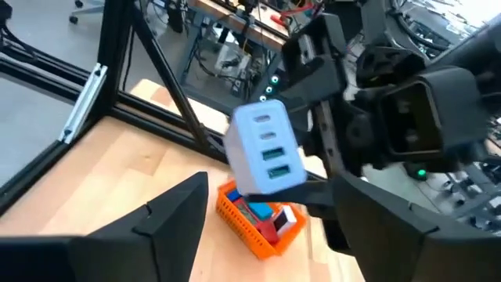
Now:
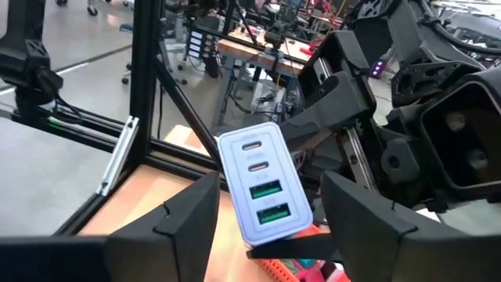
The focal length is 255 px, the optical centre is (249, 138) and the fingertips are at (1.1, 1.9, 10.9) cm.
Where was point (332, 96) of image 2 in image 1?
[317, 75]
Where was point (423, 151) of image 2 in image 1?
[377, 126]
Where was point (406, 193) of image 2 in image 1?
[361, 155]
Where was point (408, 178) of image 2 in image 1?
[364, 145]
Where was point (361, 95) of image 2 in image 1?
[338, 74]
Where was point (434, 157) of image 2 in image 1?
[384, 131]
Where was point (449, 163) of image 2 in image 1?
[393, 136]
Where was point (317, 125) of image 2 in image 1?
[303, 100]
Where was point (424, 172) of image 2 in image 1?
[375, 141]
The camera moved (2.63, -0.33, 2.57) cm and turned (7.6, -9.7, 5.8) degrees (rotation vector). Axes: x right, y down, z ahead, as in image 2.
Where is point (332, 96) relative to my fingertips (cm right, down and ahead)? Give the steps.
Match in image 1: (317, 75)
Lens distortion: small
Corrected for the turn = (317, 75) rotated by (-7.6, 9.7, -5.8) degrees = (358, 98)
Shift in x = 358 - 332 = 26 px
Pixels from centre = 358 - 249 = 109 px
Depth = (focal length × move right - pixels from centre × move ahead) / shift = (255 × 2.63 - 109 × 2.57) / 26 = (670.65 - 280.13) / 26 = 390.52 / 26 = 15.0 cm
Right of the camera = (x - centre x) × depth / focal length = (332 - 249) × 15.0 / 255 = 4.9 cm
Down from the camera = (y - centre y) × depth / focal length = (96 - 138) × 15.0 / 255 = -2.5 cm
From the fingertips = (right, down, depth) - fingertips = (4.9, -2.5, 15.0) - (1.1, 1.9, 10.9) = (3.8, -4.4, 4.1) cm
Between the fingers? no
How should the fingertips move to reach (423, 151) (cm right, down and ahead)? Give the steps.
Match in image 1: (377, 126)
Lens distortion: small, but the shift is too small to rely on once the turn is undone
Depth ≈ 14.2 cm
Right of the camera = (x - centre x) × depth / focal length = (423 - 249) × 14.2 / 255 = 9.7 cm
Down from the camera = (y - centre y) × depth / focal length = (151 - 138) × 14.2 / 255 = 0.7 cm
From the fingertips = (right, down, depth) - fingertips = (9.7, 0.7, 14.2) - (1.1, 1.9, 10.9) = (8.6, -1.2, 3.3) cm
Between the fingers? no
